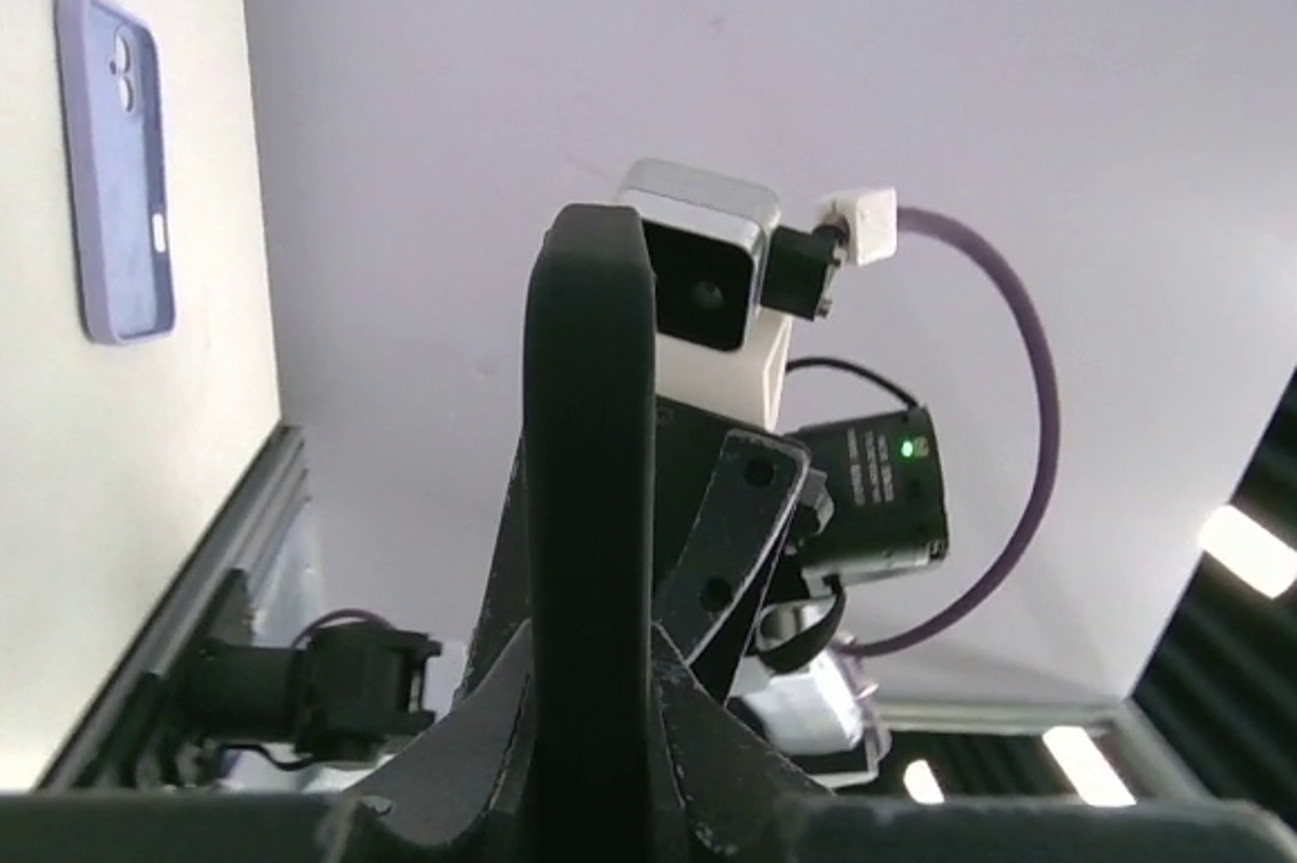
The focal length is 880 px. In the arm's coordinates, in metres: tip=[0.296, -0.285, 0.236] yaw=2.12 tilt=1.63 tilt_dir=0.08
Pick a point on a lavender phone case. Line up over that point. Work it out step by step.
Lavender phone case: at (115, 162)
Spot straight below the gripper: left of the picture
Gap right in the picture ≈ -0.242 m (as if seen from straight overhead; perspective puts the point's pixel right of the landing spot)
Gap up in the picture ≈ -0.242 m
Picture right, in the arm's axes = (cos(yaw), sin(yaw)) = (cos(2.12), sin(2.12)) = (-0.522, 0.853)
Picture up, in the arm's axes = (-sin(yaw), cos(yaw)) = (-0.853, -0.522)
Move = gap right × picture right + gap up × picture up = -0.242 × (-0.522, 0.853) + (-0.242) × (-0.853, -0.522) = (0.333, -0.080) m
Goal = tip + move = (0.296, -0.285) + (0.333, -0.080) = (0.629, -0.365) m
Length of the move = √(0.333² + (-0.080)²) = 0.342 m
Lined up to begin with (within 0.02 m)? 0.342 ≥ 0.02, so no
